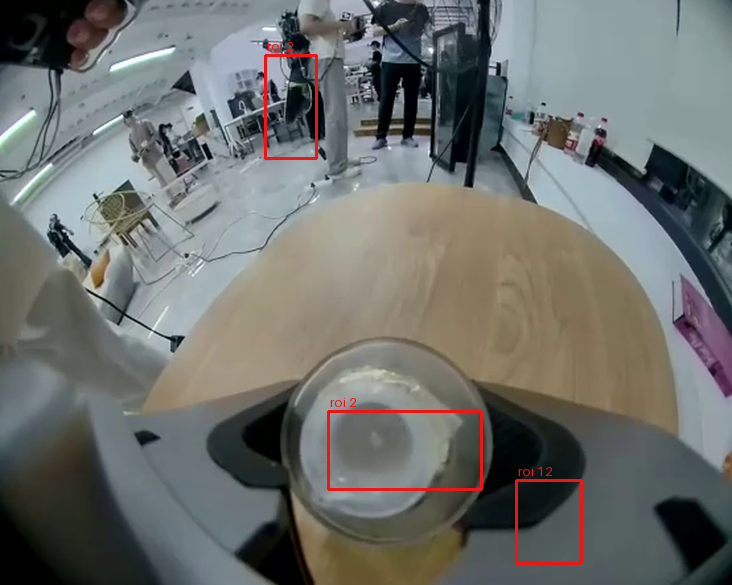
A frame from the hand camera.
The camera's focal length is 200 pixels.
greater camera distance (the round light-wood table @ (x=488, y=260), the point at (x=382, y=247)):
the point at (x=382, y=247)
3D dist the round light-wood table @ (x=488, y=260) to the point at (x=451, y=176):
147.9 cm
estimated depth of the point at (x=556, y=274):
15.1 cm
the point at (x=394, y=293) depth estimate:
17.5 cm
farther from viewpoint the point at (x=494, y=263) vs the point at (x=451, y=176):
the point at (x=451, y=176)
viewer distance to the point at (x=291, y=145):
271.6 cm
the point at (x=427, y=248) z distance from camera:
20.2 cm
